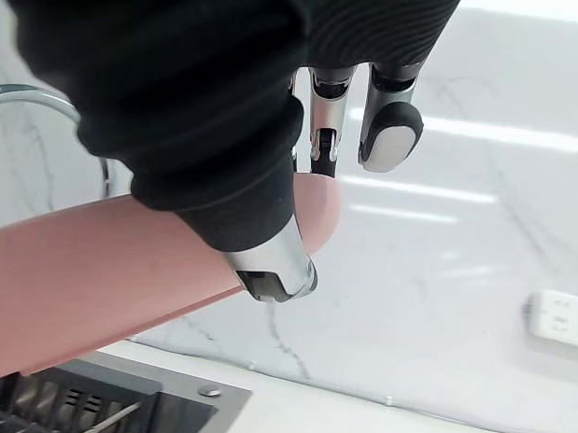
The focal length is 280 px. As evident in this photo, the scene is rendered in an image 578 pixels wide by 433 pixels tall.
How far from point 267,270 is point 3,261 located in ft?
0.26

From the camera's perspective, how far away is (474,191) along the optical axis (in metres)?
0.45

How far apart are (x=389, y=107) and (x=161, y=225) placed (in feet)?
0.33

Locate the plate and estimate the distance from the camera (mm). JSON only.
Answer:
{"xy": [103, 265], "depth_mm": 85}

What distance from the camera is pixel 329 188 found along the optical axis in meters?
0.12

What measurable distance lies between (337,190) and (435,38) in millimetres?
62

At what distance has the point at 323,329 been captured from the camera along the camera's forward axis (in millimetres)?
464

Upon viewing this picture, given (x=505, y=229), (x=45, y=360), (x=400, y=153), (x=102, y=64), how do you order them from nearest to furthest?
(x=102, y=64) → (x=45, y=360) → (x=400, y=153) → (x=505, y=229)

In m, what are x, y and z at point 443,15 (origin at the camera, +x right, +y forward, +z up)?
(0.036, 0.068, 0.047)

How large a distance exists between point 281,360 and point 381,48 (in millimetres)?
492

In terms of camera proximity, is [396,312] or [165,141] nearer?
[165,141]

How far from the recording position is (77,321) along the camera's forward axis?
0.270ft

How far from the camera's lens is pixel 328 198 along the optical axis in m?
0.12

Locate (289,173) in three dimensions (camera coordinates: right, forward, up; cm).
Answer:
(0.0, 6.8, 1.0)

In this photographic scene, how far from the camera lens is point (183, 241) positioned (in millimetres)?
90

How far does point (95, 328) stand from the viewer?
3.34 inches

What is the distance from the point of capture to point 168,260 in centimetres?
9.0

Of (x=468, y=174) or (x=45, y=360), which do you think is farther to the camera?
(x=468, y=174)
